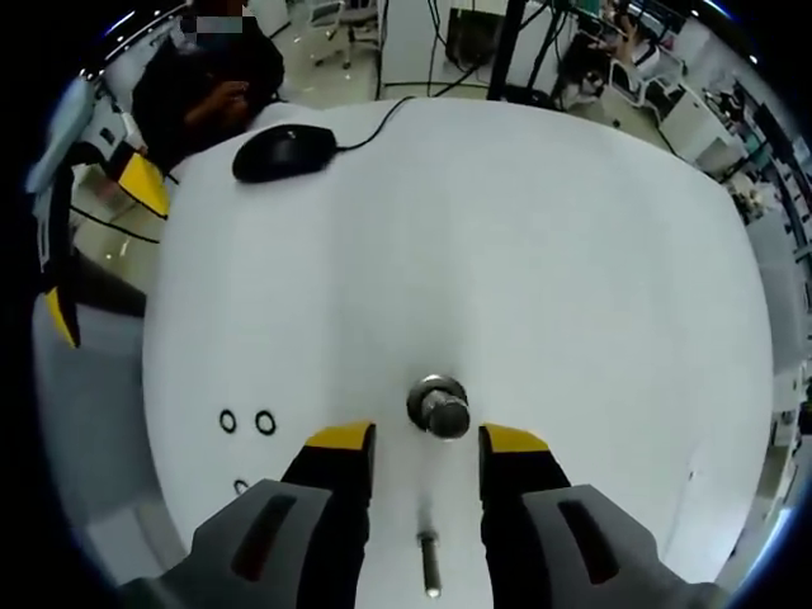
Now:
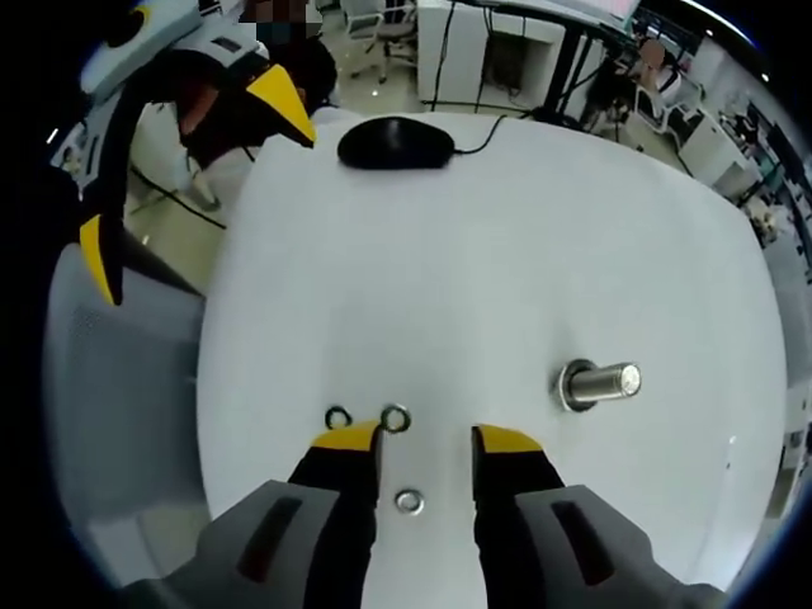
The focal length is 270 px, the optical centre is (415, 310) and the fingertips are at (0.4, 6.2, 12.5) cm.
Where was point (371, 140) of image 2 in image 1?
[258, 154]
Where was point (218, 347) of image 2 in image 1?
[157, 365]
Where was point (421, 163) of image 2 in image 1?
[303, 168]
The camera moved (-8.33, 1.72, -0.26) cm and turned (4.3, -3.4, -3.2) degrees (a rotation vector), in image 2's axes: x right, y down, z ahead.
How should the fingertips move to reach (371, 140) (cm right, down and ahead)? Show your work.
In image 1: (258, 154)
Lens distortion: too large to triangulate
Depth ≈ 20.2 cm
Right of the camera ≈ -3.9 cm
Down from the camera ≈ -15.0 cm
Offset = (right, down, depth) - fingertips = (-3.9, -15.0, 20.2) - (0.4, 6.2, 12.5) = (-4.3, -21.2, 7.7) cm
Between the fingers? no
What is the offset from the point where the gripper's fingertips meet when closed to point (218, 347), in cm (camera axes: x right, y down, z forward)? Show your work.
In image 1: (157, 365)
Lens distortion: too large to triangulate
Depth ≈ 17.3 cm
Right of the camera ≈ -15.7 cm
Down from the camera ≈ 3.0 cm
Offset = (right, down, depth) - fingertips = (-15.7, 3.0, 17.3) - (0.4, 6.2, 12.5) = (-16.1, -3.2, 4.8) cm
Between the fingers? no
